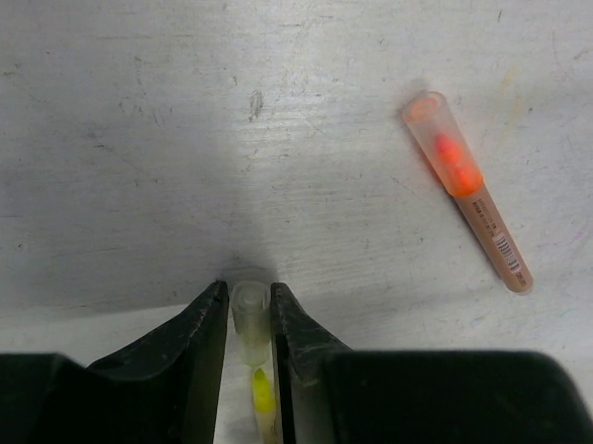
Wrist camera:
What's the approach distance from the fingertips to the peach-bodied orange highlighter @ (429, 120)? Use a full sentence. In the gripper's forward direction, the gap from the tips to the peach-bodied orange highlighter @ (429, 120) measures 0.026 m.
fingertips—the yellow highlighter @ (262, 387) distance? Use a full sentence. From the fingertips, the distance to the yellow highlighter @ (262, 387) comes to 0.062 m.
Left or right of the gripper: the peach-bodied orange highlighter @ (429, 120)? Use a full sentence. Relative to the gripper, the peach-bodied orange highlighter @ (429, 120) is on the right.
